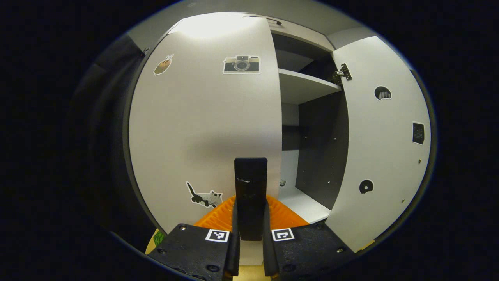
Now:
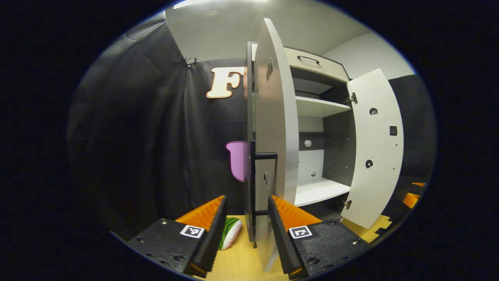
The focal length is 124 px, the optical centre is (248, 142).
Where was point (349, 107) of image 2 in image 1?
[338, 86]
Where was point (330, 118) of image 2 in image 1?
[309, 106]
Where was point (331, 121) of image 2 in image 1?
[311, 110]
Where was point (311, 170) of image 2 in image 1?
[280, 178]
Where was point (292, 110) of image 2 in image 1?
moved
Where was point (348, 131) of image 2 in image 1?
[335, 126]
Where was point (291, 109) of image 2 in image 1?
moved
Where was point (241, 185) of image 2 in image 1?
hidden
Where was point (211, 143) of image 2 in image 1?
hidden
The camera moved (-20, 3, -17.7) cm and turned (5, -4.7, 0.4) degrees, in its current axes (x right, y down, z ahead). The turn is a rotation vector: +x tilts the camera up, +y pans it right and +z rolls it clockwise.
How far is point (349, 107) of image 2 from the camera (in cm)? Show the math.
Match in image 1: (338, 86)
Lens distortion: too large to triangulate
Estimated depth ≈ 41.3 cm
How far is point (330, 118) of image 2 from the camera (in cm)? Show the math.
Match in image 1: (309, 106)
Lens distortion: too large to triangulate
Estimated depth ≈ 58.0 cm
